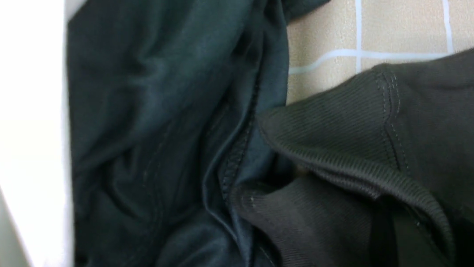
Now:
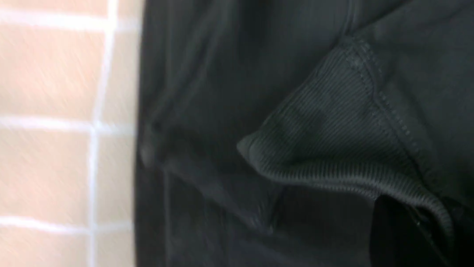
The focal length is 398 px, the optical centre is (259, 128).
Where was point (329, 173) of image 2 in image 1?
moved
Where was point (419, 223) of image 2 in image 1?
on the gripper
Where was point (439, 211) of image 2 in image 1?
on the gripper
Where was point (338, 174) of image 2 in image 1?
moved
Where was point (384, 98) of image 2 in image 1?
moved
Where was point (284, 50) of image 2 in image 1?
out of view
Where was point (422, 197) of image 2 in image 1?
on the gripper
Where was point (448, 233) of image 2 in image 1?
on the gripper
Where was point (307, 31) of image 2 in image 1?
out of view
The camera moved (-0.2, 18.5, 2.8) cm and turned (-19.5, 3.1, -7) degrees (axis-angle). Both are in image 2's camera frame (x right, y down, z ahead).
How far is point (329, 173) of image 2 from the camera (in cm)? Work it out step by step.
Same point in image 1: it moved, so can't triangulate
Depth by eye ~ 13.2 cm
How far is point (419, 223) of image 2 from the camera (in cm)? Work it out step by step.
Same point in image 1: it moves with the camera, so can't triangulate
Depth by eye ~ 10.1 cm
